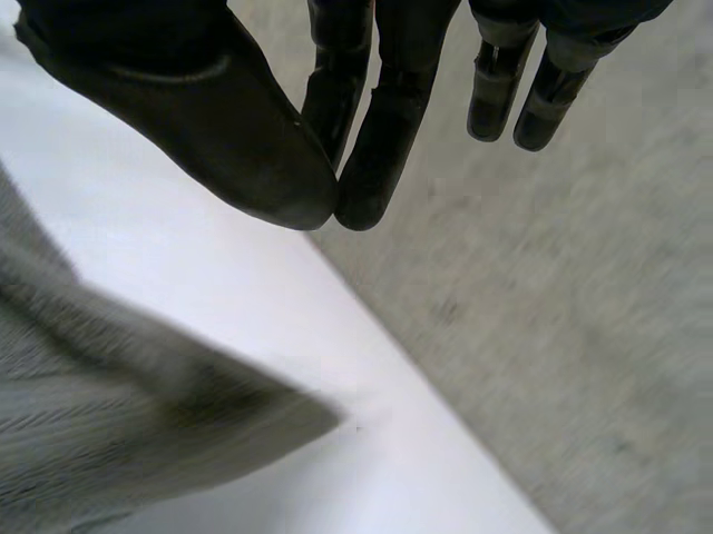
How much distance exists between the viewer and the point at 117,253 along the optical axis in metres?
0.330

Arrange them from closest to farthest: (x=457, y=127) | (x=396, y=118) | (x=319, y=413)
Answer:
(x=396, y=118) < (x=319, y=413) < (x=457, y=127)

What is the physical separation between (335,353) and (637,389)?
282 millimetres

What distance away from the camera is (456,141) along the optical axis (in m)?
0.499

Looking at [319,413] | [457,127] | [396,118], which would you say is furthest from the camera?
[457,127]

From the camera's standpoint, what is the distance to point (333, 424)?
34.5 cm

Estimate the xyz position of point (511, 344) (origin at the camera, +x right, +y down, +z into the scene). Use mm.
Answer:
(166, 84, 455)

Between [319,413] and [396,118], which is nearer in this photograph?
[396,118]

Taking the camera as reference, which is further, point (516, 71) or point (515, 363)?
point (515, 363)

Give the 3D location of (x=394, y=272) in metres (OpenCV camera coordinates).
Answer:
(0.050, 0.010, 0.520)

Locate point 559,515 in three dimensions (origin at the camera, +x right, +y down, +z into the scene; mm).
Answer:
(201, 246, 422)

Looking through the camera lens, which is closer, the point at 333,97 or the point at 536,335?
the point at 333,97

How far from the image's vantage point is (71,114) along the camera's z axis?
0.420 metres

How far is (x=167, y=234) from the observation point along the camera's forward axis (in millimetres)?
384

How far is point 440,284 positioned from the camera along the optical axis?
49.4cm

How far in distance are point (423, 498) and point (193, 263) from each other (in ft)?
0.891

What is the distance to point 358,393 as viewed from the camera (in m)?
0.392

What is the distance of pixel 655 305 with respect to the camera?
0.400m

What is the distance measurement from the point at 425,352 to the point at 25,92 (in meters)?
0.469

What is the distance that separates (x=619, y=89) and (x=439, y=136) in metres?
0.183

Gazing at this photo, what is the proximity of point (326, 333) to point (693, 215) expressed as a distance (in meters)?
0.354

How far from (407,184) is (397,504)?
0.340 metres

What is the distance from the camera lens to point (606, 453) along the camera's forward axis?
0.410 meters
